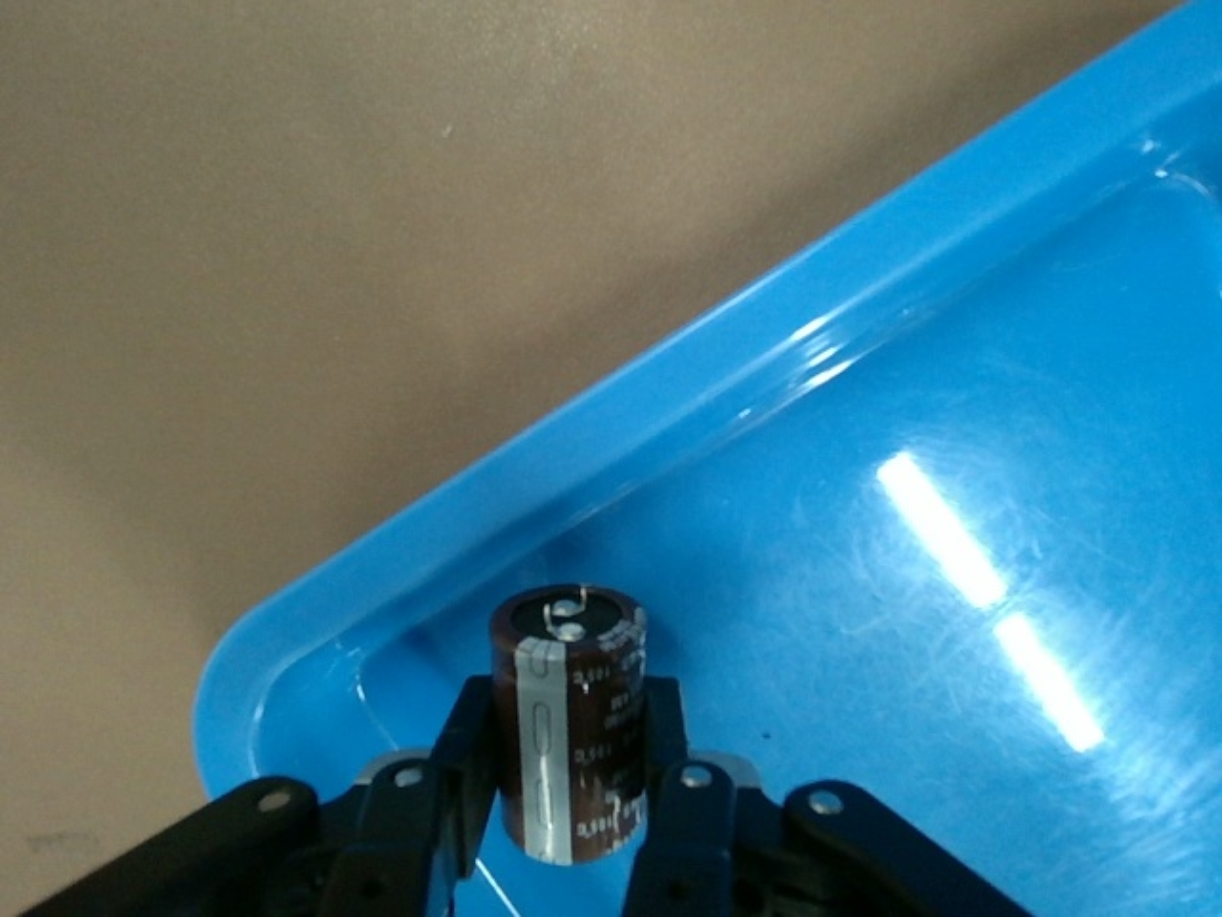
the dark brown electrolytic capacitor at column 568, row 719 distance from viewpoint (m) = 0.133
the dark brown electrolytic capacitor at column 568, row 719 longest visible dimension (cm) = 5.3
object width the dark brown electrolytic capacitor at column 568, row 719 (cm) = 2.7
